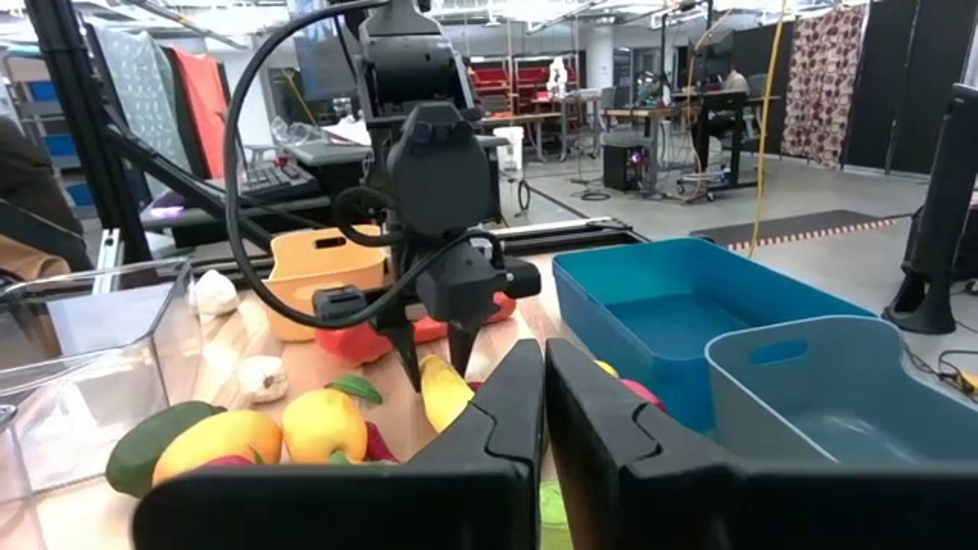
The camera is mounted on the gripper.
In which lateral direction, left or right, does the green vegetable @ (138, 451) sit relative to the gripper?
left
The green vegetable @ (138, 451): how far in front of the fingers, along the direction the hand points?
15.7 cm
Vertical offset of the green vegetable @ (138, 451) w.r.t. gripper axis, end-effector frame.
15.6 cm down
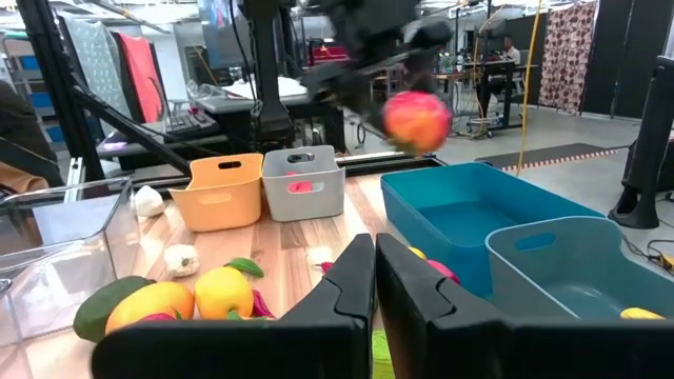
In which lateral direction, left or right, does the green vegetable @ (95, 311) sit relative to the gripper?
left
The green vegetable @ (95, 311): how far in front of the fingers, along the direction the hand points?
15.4 cm
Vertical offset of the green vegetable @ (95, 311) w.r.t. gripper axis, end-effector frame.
15.4 cm down
